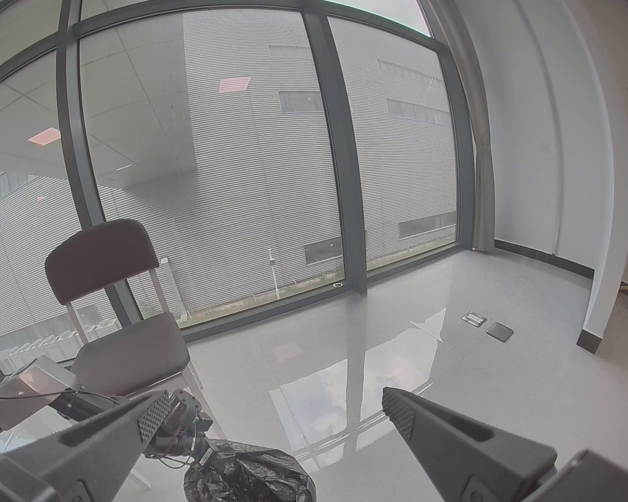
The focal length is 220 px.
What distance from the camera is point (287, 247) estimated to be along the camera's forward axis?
141.9 centimetres

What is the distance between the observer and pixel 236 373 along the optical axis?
36.17 inches

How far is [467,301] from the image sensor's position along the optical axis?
1.295m

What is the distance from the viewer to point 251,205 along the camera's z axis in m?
1.264

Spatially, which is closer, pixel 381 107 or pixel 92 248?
pixel 92 248

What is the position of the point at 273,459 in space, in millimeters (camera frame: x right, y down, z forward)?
(-69, 453, 360)

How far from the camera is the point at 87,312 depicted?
84.4cm

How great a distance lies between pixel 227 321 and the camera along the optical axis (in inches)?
49.34

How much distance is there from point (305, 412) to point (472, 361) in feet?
2.511

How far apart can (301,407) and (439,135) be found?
2.333m

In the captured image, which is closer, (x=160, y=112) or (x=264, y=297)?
(x=160, y=112)

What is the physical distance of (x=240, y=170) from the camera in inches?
47.16

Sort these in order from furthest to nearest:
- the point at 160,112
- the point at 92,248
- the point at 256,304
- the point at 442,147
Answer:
the point at 442,147 → the point at 256,304 → the point at 160,112 → the point at 92,248

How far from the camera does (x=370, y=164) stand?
5.103 feet

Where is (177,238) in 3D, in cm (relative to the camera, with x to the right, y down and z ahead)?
(-74.4, -8.9, 109.5)

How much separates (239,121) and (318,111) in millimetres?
511

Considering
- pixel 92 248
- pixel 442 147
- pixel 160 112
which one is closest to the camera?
pixel 92 248

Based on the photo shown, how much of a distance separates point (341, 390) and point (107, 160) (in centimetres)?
158.4

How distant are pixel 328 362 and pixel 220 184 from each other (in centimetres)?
108.1

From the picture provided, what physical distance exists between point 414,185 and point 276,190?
1169mm

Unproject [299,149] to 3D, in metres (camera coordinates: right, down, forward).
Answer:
(-0.074, -0.625, 1.339)

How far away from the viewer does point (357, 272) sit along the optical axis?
1536mm

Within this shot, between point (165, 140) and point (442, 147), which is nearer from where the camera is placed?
point (165, 140)
